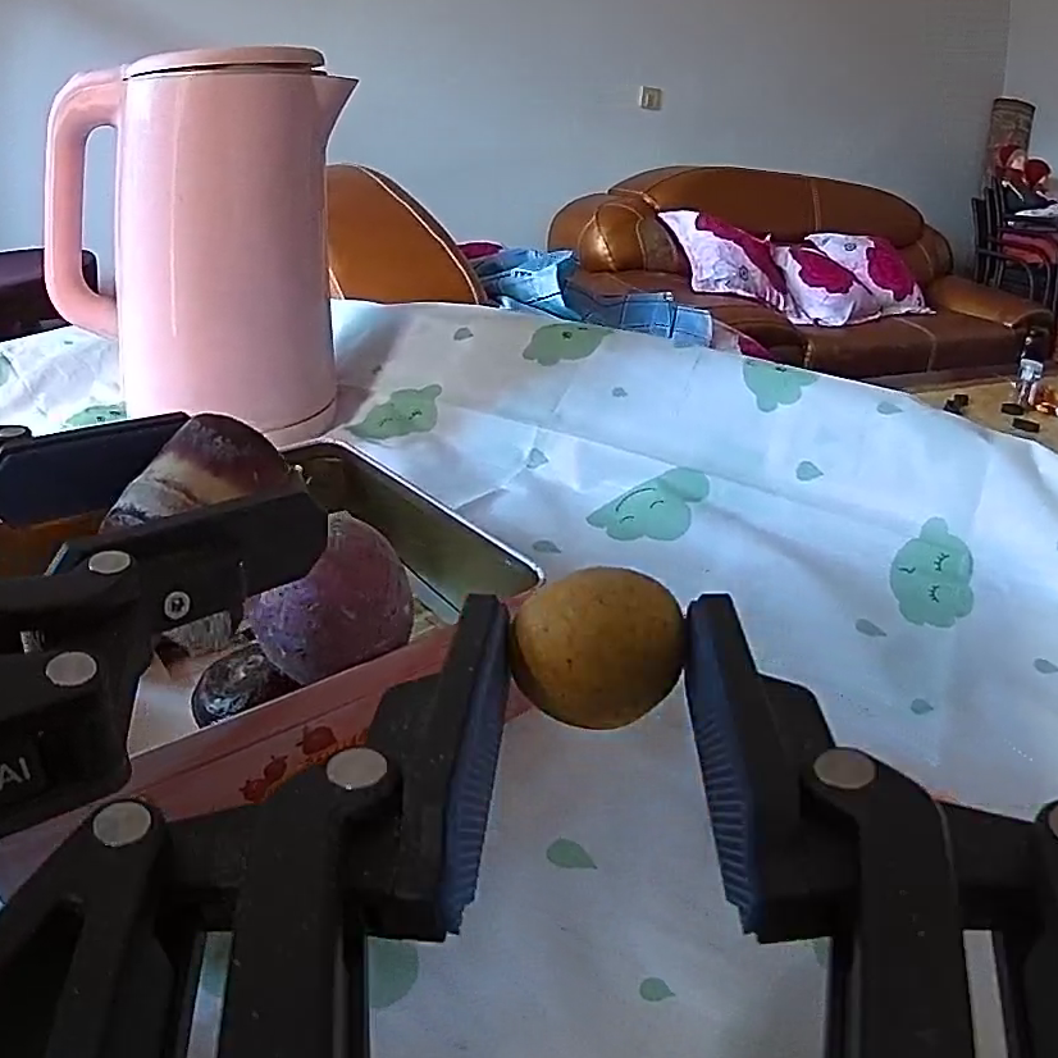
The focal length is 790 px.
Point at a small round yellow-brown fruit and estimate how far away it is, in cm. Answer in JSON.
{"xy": [598, 633], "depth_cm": 11.0}
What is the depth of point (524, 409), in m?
0.457
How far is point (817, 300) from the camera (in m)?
2.594
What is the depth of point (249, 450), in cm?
14.9
